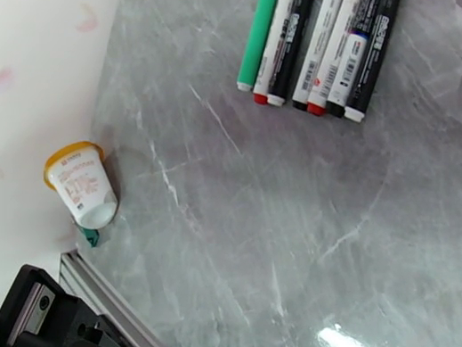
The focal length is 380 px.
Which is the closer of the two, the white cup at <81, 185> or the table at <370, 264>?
When the white cup at <81, 185> and the table at <370, 264> are compared by distance to the camera, the closer is the table.

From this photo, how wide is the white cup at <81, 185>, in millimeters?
A grasp on the white cup at <81, 185> requires a jaw opening of about 75 millimeters.

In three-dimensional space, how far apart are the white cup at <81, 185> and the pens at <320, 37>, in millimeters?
The white cup at <81, 185> and the pens at <320, 37> are 367 millimeters apart.

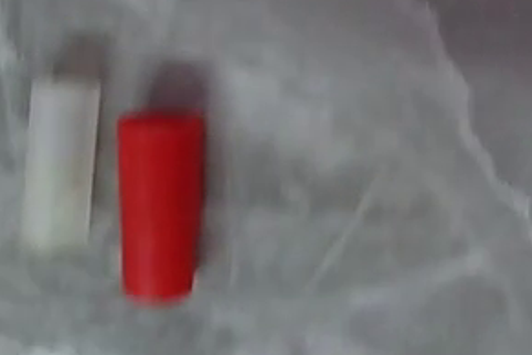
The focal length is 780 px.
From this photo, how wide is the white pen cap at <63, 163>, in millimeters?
A grasp on the white pen cap at <63, 163> requires a jaw opening of about 16 millimeters.

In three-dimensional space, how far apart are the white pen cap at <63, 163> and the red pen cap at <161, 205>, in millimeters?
The white pen cap at <63, 163> and the red pen cap at <161, 205> are 25 millimeters apart.

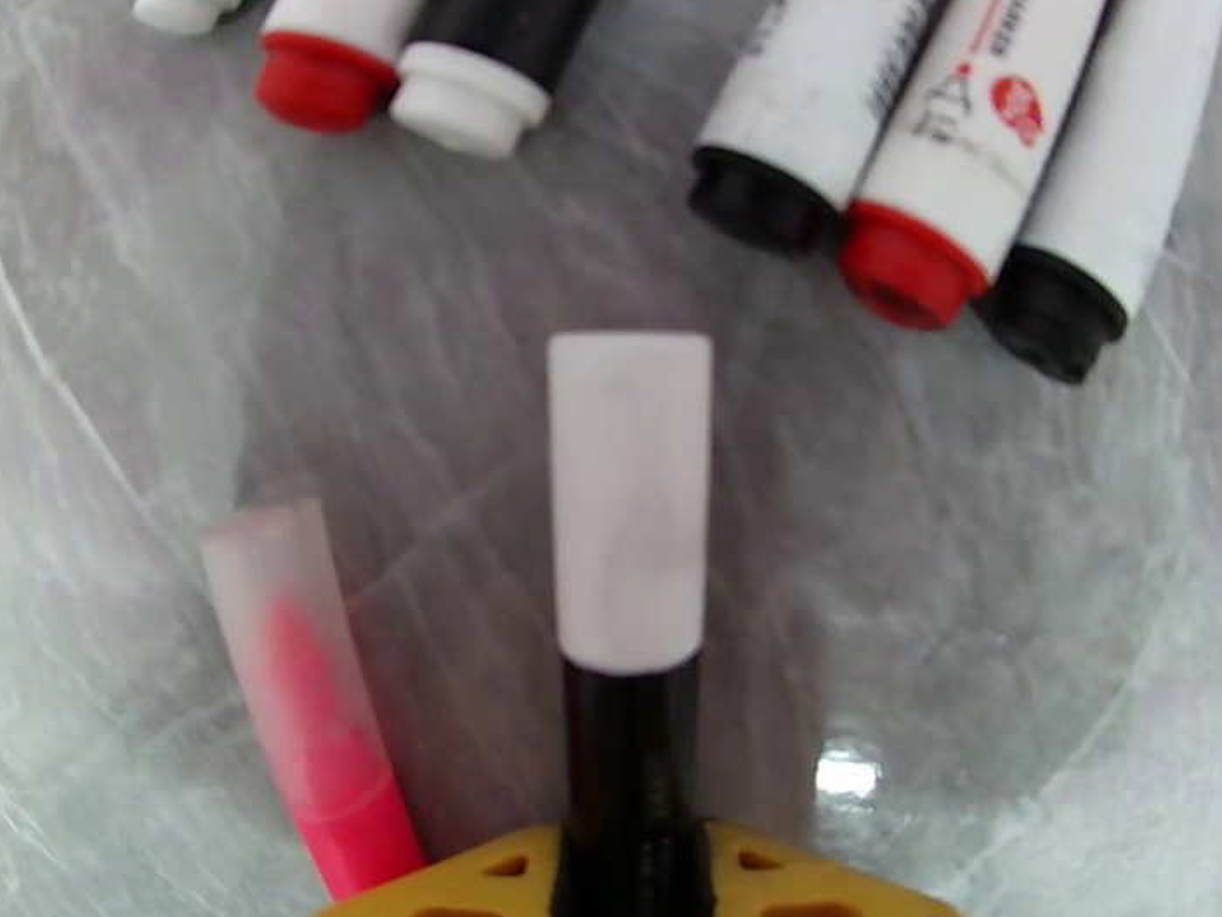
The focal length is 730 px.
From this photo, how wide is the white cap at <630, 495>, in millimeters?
A grasp on the white cap at <630, 495> requires a jaw opening of about 14 millimeters.

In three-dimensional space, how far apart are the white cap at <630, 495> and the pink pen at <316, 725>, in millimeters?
The white cap at <630, 495> and the pink pen at <316, 725> are 46 millimeters apart.

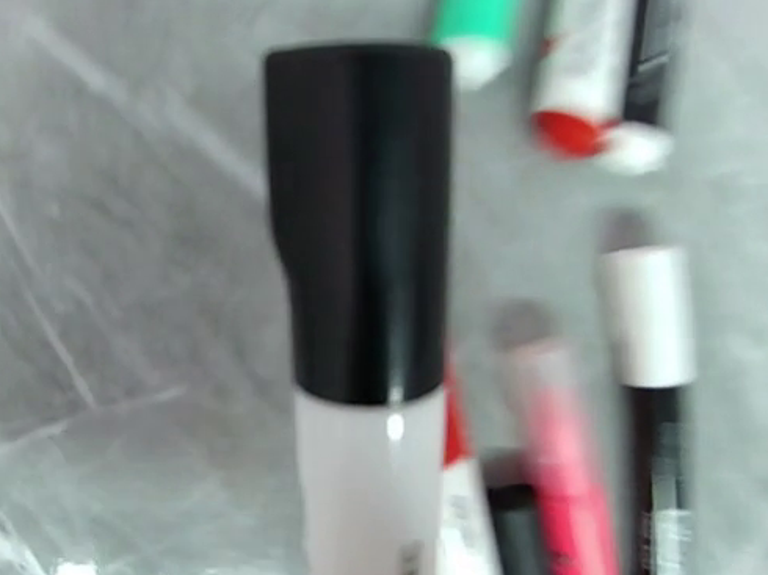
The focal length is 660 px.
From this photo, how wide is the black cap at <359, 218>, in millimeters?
A grasp on the black cap at <359, 218> requires a jaw opening of about 14 millimeters.

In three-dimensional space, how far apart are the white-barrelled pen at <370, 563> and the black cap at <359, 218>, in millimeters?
The white-barrelled pen at <370, 563> and the black cap at <359, 218> are 32 millimeters apart.

